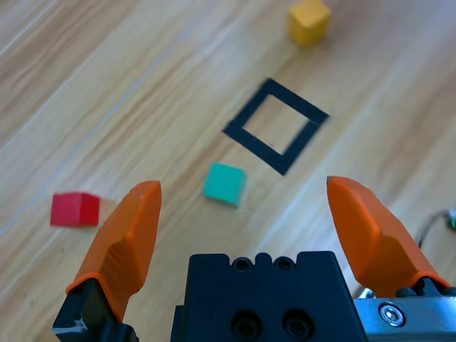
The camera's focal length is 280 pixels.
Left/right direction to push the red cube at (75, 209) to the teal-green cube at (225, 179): right.
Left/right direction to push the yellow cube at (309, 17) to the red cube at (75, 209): left.
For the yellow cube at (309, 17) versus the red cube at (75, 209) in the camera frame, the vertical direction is up.
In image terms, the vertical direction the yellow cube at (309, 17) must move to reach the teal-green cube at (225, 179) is down.
